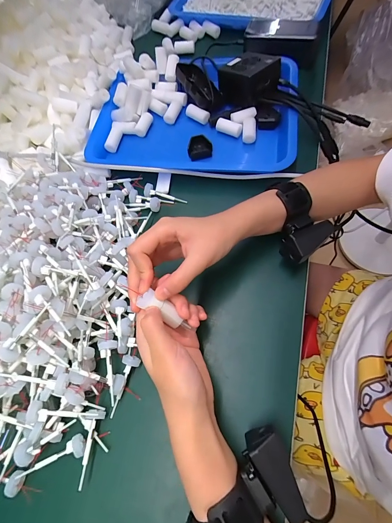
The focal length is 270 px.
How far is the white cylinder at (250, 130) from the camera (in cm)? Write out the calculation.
Opposite edges: (249, 117), (248, 144)
True size ≈ 4.4 cm
Apparent size = √((249 - 248)² + (144 - 117)²) = 27 px
Depth = focal length × true size / apparent size = 270 × 4.4 / 27 = 44.0 cm
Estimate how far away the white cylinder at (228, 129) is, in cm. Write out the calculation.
Opposite edges: (216, 123), (241, 132)
True size ≈ 4.4 cm
Apparent size = √((241 - 216)² + (132 - 123)²) = 27 px
Depth = focal length × true size / apparent size = 270 × 4.4 / 27 = 44.0 cm
